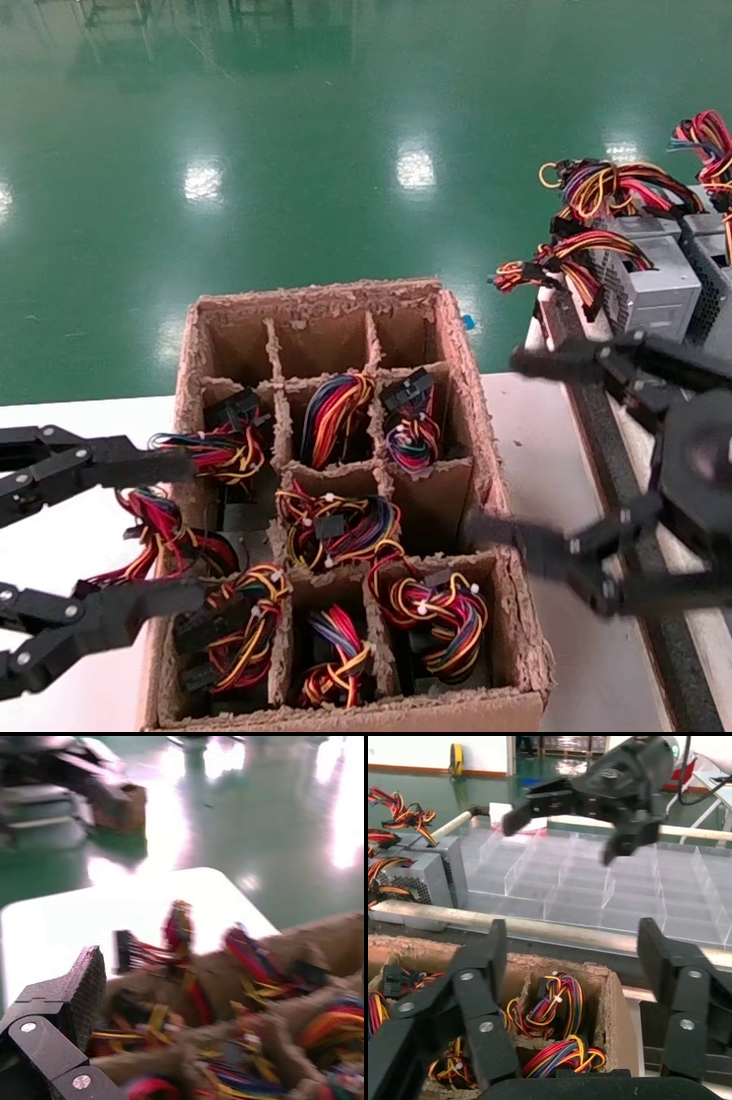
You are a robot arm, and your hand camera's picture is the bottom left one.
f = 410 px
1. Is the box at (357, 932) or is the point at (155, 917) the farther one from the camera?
The point at (155, 917)
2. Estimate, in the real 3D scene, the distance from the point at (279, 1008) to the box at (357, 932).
0.18 m
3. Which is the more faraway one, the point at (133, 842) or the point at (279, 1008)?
The point at (133, 842)
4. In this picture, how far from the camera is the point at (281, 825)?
2.92 m
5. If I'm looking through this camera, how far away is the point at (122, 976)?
0.42 m
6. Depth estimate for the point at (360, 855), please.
2.56 m
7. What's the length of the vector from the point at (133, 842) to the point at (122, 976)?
2.41 m
